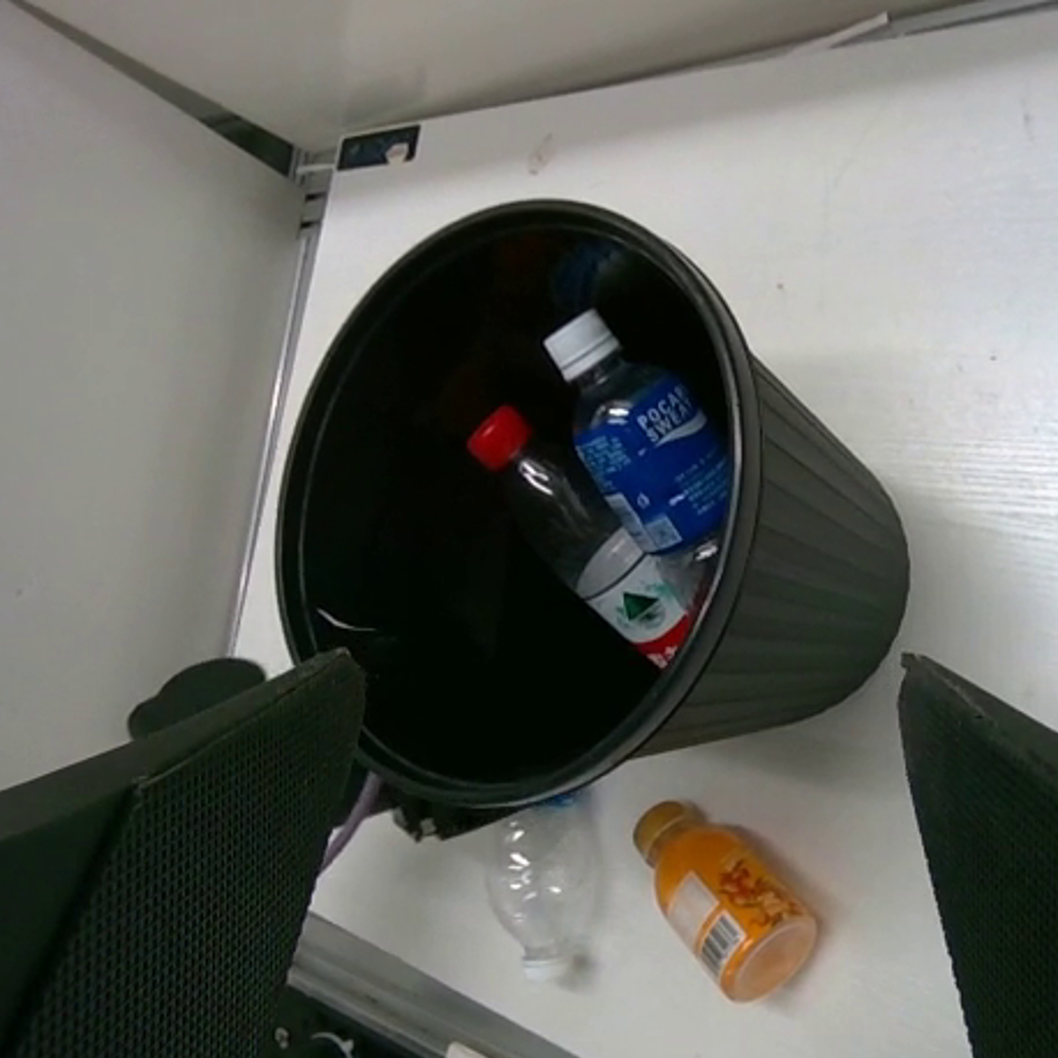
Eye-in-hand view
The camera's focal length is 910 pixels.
The bin at (509, 698): which way does the orange bottle have to move to get there, right or left?
Answer:
Left
Is a finger opening of 200 millimetres wide enough for the orange bottle? (yes/no)
Answer:
Yes
To get the orange bottle to the bin at (509, 698), which way does it have to go in the frame: down or up?
Answer:
Up
